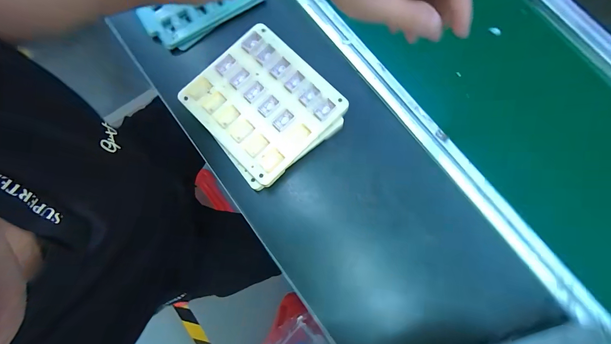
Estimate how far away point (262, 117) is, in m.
0.410
